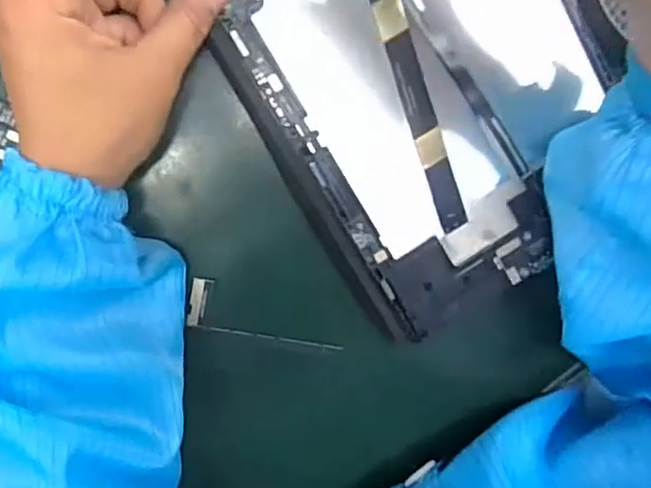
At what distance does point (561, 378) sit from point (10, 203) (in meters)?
0.30

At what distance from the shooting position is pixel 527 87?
0.32 m

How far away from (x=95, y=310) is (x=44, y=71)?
0.10 m

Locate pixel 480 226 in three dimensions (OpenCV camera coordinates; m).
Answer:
(0.078, -0.009, 0.314)

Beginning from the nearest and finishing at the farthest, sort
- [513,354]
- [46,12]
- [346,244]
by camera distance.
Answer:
[46,12] → [346,244] → [513,354]

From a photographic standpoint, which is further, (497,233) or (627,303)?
(497,233)

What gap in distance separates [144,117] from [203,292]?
3.82 inches

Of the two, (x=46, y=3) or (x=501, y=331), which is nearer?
(x=46, y=3)

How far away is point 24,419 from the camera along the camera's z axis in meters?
0.23

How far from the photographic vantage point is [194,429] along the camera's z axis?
1.069 ft

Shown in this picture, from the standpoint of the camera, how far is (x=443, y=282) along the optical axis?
0.31 meters

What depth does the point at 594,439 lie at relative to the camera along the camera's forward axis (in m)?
0.30

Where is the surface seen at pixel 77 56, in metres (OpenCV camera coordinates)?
(-0.092, -0.069, 0.228)

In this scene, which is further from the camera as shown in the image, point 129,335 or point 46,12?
point 129,335

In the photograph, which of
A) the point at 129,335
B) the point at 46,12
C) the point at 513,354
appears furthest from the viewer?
the point at 513,354

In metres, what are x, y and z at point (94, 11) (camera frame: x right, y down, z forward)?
(-0.099, -0.099, 0.264)

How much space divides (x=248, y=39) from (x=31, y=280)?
137 millimetres

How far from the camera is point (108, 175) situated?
0.830 ft

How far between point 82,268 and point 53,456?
70mm

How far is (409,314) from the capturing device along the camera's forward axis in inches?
12.07

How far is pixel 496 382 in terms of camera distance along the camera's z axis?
0.37m

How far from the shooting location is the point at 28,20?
0.718 feet

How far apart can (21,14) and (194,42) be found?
0.214 ft
